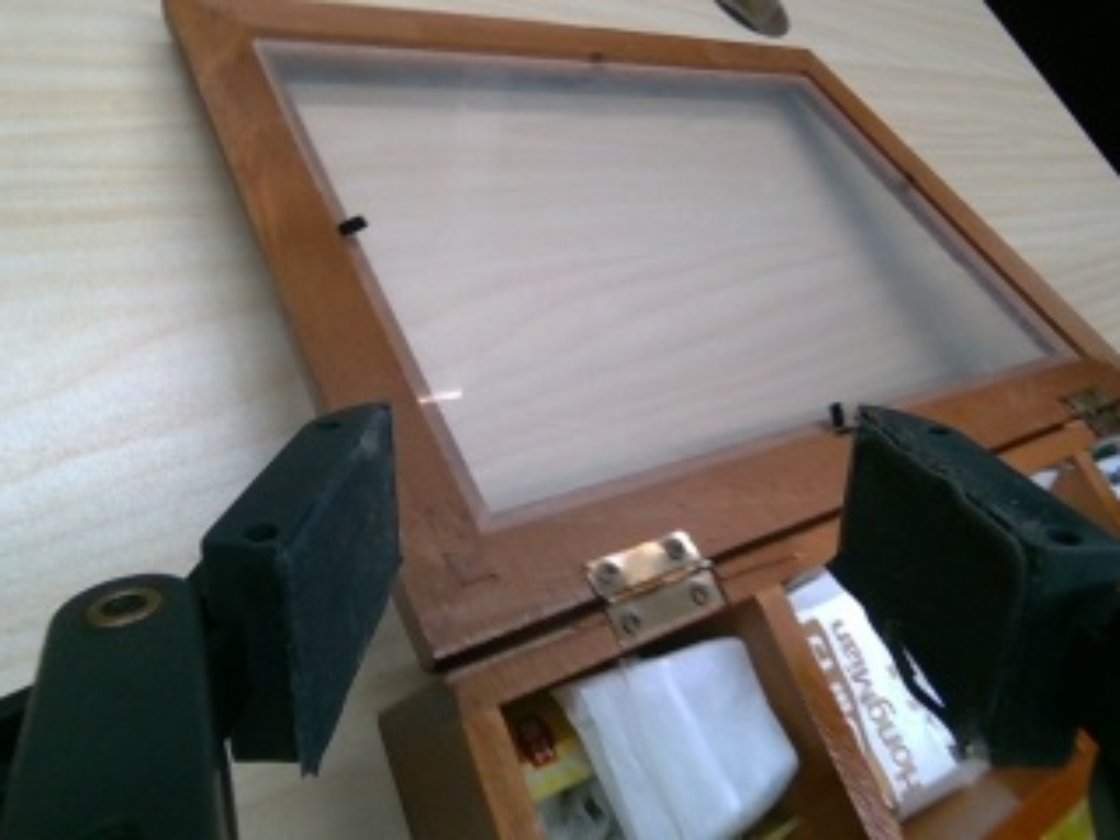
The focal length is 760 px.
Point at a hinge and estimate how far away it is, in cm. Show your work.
Location: (656, 582)
Edge pixels: (640, 548), (674, 624)
Apparent size = √((674 - 640)² + (624 - 548)²) = 83 px
Physical size ≈ 1.5 cm
Distance from the camera = focal length × physical size / apparent size = 760 × 1.5 / 83 = 13.7 cm
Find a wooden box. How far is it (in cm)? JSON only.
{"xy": [624, 257], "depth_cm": 24.9}
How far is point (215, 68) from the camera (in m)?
0.19
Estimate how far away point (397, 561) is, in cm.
11.7
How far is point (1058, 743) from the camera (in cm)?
7.2
